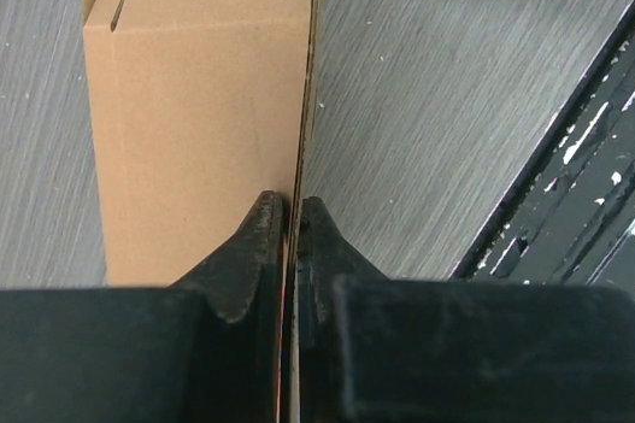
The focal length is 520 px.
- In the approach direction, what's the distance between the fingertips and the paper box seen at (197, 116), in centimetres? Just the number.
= 2.4
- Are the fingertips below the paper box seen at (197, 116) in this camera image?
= yes
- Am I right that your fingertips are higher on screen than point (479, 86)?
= no
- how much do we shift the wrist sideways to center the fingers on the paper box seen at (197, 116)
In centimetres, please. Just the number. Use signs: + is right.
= -2.7
